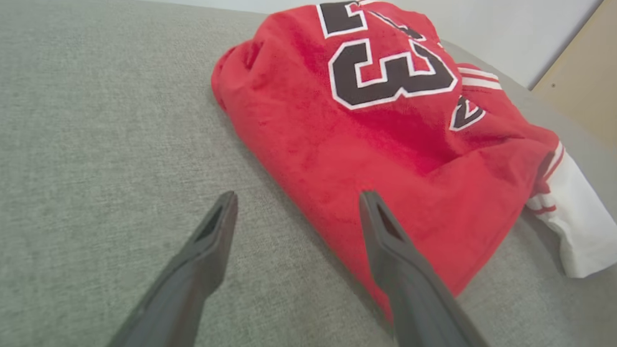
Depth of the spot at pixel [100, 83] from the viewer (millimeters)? 168 mm
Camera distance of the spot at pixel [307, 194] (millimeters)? 151 mm
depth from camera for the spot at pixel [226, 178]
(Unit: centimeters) 15.1 cm
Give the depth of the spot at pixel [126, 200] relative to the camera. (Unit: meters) 0.124 m
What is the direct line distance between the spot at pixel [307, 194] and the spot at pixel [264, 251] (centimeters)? 3.6 cm
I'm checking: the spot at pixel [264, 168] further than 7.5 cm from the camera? yes
